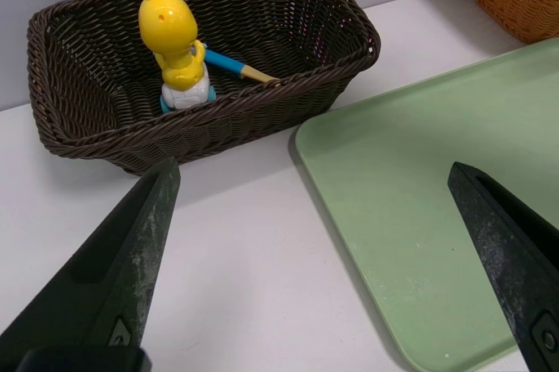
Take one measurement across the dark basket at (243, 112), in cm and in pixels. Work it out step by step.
True size ≈ 30.1 cm
Edges: (31, 106), (366, 16)
Size in pixels = sqrt((366 - 31)^2 + (106 - 16)^2) = 347 px
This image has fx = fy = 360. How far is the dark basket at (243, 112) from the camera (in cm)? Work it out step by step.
Distance = focal length * true size / size in pixels = 360 * 30.1 / 347 = 31.2 cm
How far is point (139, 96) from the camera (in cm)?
42.1
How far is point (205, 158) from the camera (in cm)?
38.6
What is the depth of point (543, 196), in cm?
34.2
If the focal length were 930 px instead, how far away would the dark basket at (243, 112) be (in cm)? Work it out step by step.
Distance = focal length * true size / size in pixels = 930 * 30.1 / 347 = 80.7 cm
